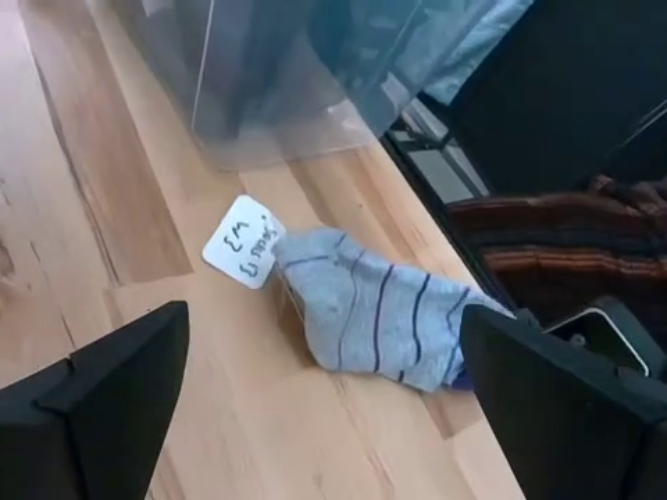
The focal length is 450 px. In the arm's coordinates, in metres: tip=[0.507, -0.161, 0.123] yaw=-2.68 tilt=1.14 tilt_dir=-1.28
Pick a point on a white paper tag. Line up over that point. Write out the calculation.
White paper tag: pixel (242, 239)
Going straight down, the gripper lands at: (223, 473)
Offset right in the picture ≈ -0.004 m
Offset up in the picture ≈ 0.123 m
Picture right, in the arm's axes = (cos(yaw), sin(yaw)) = (cos(-2.68), sin(-2.68)) = (-0.895, -0.445)
Picture up, in the arm's axes = (-sin(yaw), cos(yaw)) = (0.445, -0.895)
Move = offset right × picture right + offset up × picture up = -0.004 × (-0.895, -0.445) + 0.123 × (0.445, -0.895) = (0.058, -0.108) m
Target = tip + move = (0.507, -0.161) + (0.058, -0.108) = (0.565, -0.269) m
Distance to move = √(0.058² + (-0.108)²) = 0.123 m
Lined up already (within 0.02 m)? 0.123 ≥ 0.02, so no
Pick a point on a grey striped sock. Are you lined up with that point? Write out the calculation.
Grey striped sock: pixel (374, 309)
Going straight down, the gripper lands at: (223, 473)
Offset right in the picture ≈ 0.072 m
Offset up in the picture ≈ 0.087 m
Picture right, in the arm's axes = (cos(yaw), sin(yaw)) = (cos(-2.68), sin(-2.68)) = (-0.895, -0.445)
Picture up, in the arm's axes = (-sin(yaw), cos(yaw)) = (0.445, -0.895)
Move = offset right × picture right + offset up × picture up = 0.072 × (-0.895, -0.445) + 0.087 × (0.445, -0.895) = (-0.026, -0.110) m
Target = tip + move = (0.507, -0.161) + (-0.026, -0.110) = (0.481, -0.271) m
Distance to move = √((-0.026)² + (-0.110)²) = 0.113 m
Lined up (within 0.02 m)? 0.113 ≥ 0.02, so no
